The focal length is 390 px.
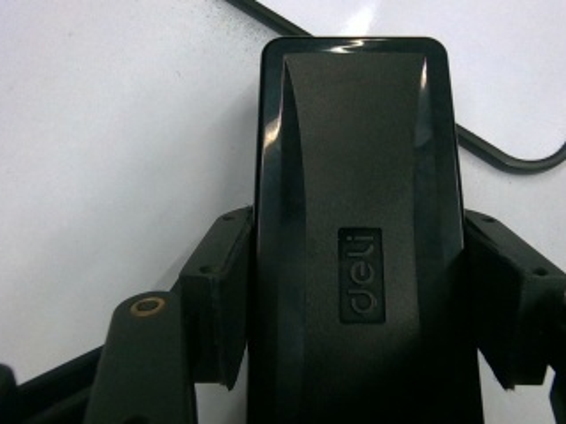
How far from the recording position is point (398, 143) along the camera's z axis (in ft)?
0.263

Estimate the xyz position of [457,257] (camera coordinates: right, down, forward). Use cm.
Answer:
(3.5, 0.9, 7.4)

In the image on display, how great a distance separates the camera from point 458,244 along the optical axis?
0.075 metres

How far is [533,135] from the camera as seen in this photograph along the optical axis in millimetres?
120

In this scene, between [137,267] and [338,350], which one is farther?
[137,267]

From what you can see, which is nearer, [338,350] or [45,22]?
[338,350]

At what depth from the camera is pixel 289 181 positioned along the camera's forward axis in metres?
0.080

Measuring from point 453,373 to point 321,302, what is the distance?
0.028 meters

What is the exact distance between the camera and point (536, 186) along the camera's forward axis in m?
0.118

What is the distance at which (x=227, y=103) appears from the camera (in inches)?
5.25

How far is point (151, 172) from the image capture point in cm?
12.8

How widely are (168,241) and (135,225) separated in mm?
12

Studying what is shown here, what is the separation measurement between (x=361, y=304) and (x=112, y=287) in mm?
80

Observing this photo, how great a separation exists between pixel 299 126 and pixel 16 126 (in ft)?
0.346

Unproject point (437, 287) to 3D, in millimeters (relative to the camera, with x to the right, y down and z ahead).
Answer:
(31, 15, 73)

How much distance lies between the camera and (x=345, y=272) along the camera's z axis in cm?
7.5

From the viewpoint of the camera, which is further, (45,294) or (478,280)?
(45,294)

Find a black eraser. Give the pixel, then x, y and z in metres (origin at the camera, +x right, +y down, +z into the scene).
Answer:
(356, 177), at (0.015, -0.007, 0.079)
